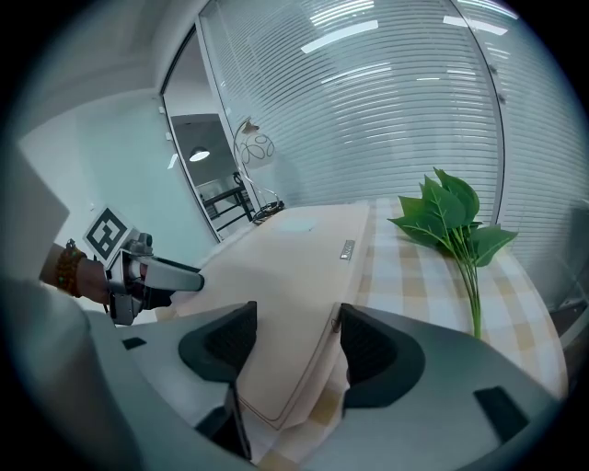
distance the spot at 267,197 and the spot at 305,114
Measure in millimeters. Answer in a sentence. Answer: As the crow flies, the spot at 267,197 to the spot at 305,114 is 430 mm.
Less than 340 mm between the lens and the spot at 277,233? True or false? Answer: true
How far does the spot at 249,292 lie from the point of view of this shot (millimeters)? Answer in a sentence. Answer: Looking through the camera, the spot at 249,292 is about 121 mm away.
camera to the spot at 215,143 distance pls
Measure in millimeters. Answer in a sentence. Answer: The spot at 215,143 sits 2497 mm from the camera.
